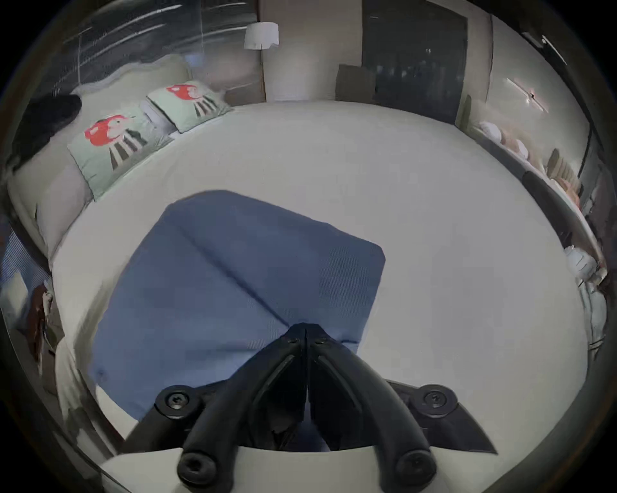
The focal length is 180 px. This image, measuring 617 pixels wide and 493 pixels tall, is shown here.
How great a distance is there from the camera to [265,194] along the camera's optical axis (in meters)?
0.221

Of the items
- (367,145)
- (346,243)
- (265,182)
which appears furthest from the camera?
(367,145)

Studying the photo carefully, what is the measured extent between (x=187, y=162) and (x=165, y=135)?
1.560ft

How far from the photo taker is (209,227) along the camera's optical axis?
0.568ft

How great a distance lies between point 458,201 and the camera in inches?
8.30

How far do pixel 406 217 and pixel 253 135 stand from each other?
1.406 ft

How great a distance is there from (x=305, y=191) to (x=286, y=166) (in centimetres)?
8.2

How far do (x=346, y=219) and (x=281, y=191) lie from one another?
0.305ft

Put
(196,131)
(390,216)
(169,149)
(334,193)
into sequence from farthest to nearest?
(196,131)
(169,149)
(334,193)
(390,216)

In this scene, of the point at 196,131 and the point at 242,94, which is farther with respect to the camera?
the point at 242,94

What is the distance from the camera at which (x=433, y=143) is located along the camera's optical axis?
392mm

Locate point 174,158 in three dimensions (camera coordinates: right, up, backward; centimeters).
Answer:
(-37.3, 24.7, -37.8)

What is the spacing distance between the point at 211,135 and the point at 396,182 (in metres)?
0.574

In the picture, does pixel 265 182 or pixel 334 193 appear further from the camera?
pixel 265 182

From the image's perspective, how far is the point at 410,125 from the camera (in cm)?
53.0

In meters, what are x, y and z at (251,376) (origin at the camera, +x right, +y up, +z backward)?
(-0.023, -0.053, -0.060)

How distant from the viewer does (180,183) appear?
26.9 centimetres

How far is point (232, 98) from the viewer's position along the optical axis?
1.511 m

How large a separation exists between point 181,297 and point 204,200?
141 mm

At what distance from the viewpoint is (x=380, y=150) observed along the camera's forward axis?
31.6cm

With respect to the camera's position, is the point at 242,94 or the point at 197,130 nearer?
the point at 197,130

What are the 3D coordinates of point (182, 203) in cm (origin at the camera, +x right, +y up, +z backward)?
(-18.5, 6.5, -22.2)

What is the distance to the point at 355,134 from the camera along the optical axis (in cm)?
38.3
